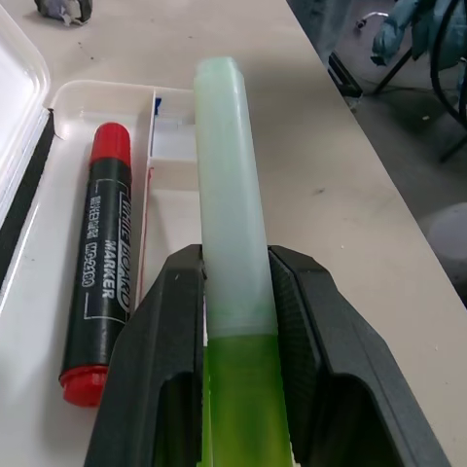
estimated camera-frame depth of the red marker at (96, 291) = 117 millimeters
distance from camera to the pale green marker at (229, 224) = 92 millimeters
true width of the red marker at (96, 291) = 17 millimeters
